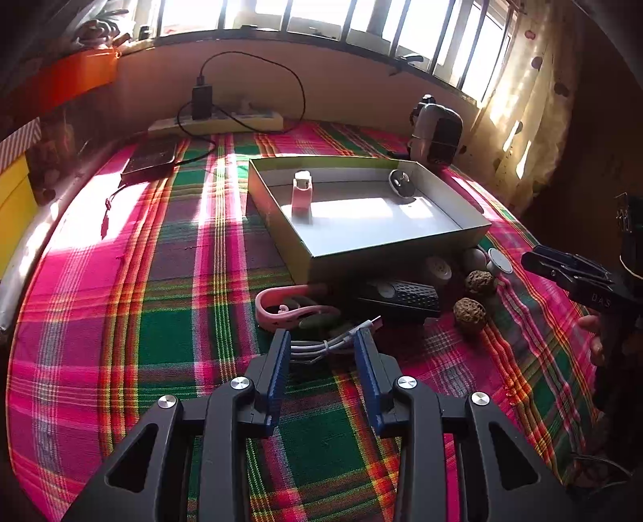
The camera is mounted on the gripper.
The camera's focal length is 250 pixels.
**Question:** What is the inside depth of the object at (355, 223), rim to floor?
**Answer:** approx. 0.036m

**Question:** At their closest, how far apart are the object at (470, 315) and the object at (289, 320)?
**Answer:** approx. 0.091m

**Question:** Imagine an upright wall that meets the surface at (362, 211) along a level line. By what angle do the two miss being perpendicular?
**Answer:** approx. 1°

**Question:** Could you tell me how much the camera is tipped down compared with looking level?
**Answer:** approx. 44°

